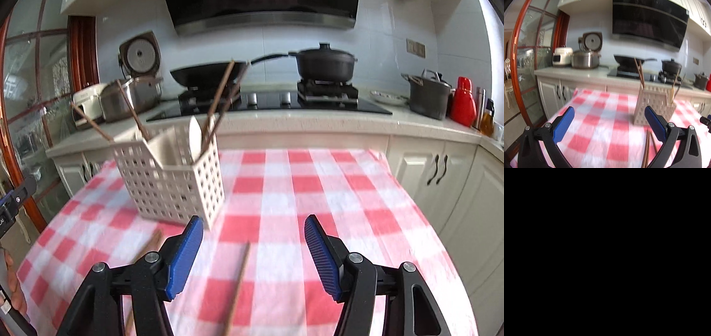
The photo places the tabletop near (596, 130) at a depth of 254 millimetres.
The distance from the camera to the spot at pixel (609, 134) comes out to 240 millimetres.
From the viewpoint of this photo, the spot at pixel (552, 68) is 790 millimetres away.
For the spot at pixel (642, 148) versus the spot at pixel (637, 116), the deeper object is the spot at pixel (637, 116).
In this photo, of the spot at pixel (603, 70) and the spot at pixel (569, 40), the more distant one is the spot at pixel (569, 40).
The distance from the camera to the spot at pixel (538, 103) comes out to 930 millimetres.
